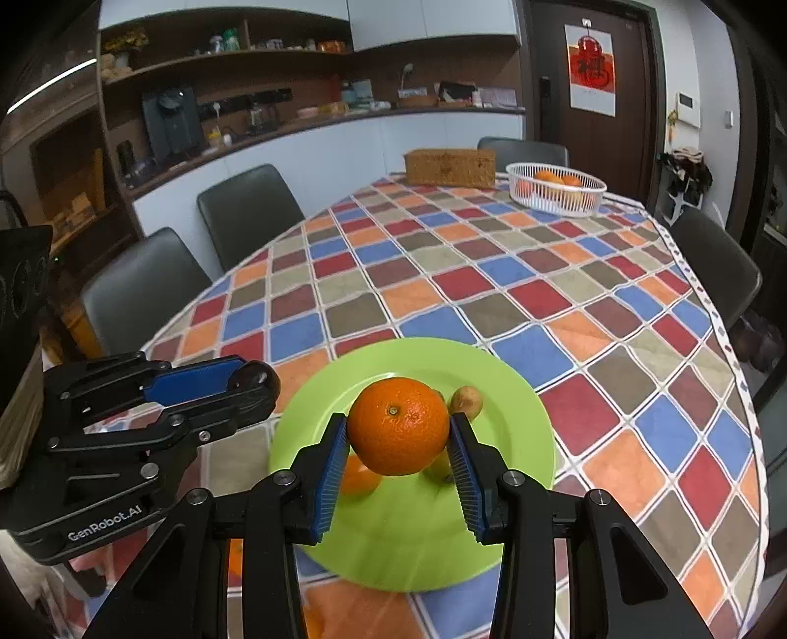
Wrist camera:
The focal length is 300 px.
Looking through the camera, the large orange is about 104 mm away.
The large orange is approximately 39 mm in width.
